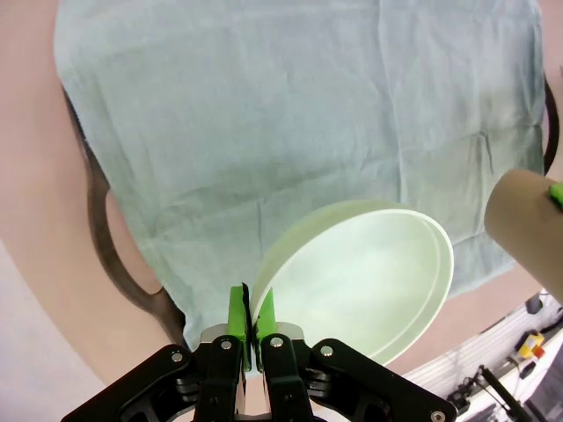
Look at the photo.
[request] Check whether the distance from the camera to point (492, 137) exceeds 0.45 m. (Y/N)
[reply] N
[request] Which of point (268, 104) and point (125, 397) is at the greater distance from the camera?
[reply] Farther: point (268, 104)
[request] What's the range from the camera to point (135, 84)?
[reply] Depth: 0.176 m.
